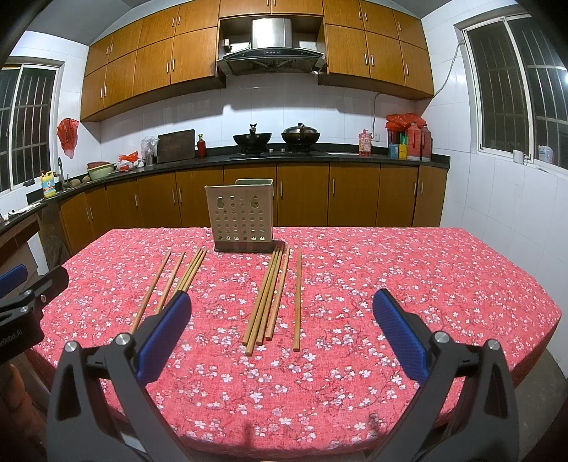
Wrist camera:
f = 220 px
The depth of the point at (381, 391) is 0.16 metres.
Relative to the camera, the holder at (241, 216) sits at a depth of 0.43 metres.
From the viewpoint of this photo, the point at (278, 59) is 1.38 metres away.
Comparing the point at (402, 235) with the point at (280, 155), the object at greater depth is the point at (280, 155).
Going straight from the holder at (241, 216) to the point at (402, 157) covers 1.98 metres.
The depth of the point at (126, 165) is 1.76 metres.
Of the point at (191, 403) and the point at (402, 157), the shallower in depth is the point at (191, 403).
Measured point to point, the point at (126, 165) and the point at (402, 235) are 2.41 metres apart.
